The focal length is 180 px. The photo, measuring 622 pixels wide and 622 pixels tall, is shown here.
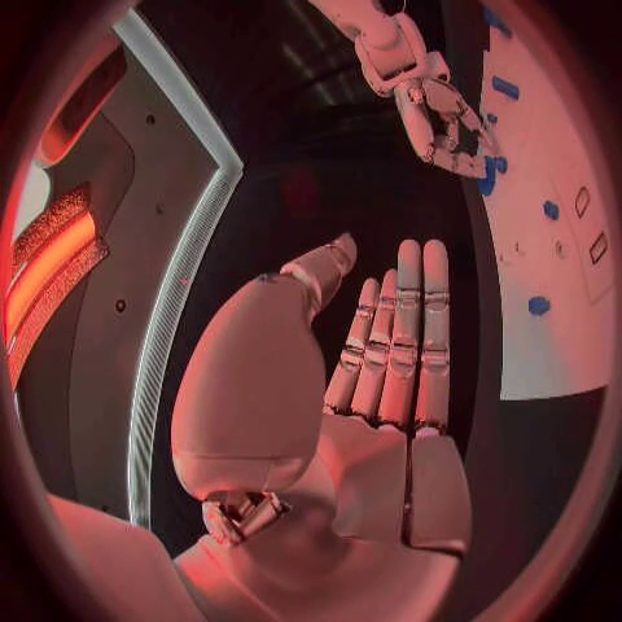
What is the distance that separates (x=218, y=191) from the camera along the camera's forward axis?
1268 millimetres

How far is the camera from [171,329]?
1036 millimetres

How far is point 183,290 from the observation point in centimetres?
109.9

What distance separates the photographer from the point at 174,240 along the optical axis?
3.288ft

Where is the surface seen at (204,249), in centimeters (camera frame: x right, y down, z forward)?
(-87.2, -39.7, 120.4)

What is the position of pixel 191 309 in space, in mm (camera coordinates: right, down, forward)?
(-868, -14, 1064)

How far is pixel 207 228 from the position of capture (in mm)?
1220

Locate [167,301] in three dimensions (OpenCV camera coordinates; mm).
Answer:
(-1066, -60, 1018)

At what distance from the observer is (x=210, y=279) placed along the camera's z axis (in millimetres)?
1067

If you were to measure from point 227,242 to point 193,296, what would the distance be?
1.301 ft

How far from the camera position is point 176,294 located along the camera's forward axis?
1.07 m

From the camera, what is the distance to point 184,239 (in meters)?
1.09

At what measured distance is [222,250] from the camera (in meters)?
1.11
